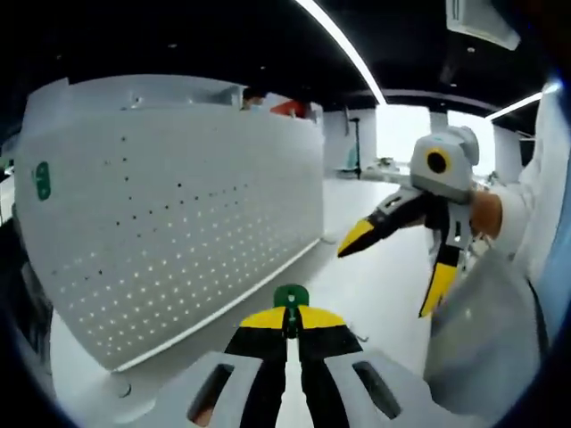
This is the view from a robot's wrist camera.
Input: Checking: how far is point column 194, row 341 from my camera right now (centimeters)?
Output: 25.4 cm
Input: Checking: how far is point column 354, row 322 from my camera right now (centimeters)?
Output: 29.4 cm
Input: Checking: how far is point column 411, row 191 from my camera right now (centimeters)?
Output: 18.5 cm
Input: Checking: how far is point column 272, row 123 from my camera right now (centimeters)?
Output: 36.6 cm
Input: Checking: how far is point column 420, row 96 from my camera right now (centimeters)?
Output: 337.0 cm
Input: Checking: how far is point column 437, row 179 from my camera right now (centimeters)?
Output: 14.7 cm
